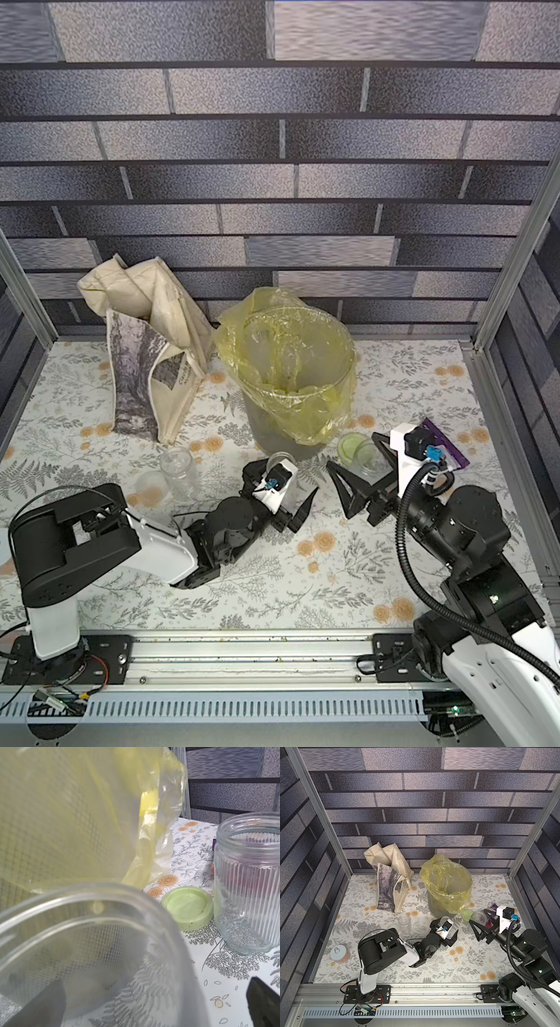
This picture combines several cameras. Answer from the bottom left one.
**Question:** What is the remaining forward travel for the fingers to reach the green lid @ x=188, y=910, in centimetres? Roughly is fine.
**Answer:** 17cm

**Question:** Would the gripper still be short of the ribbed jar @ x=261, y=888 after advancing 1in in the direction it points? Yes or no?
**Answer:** Yes

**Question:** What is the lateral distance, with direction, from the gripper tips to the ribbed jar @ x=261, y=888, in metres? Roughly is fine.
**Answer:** Right by 0.09m

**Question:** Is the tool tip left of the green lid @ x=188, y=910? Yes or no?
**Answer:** Yes

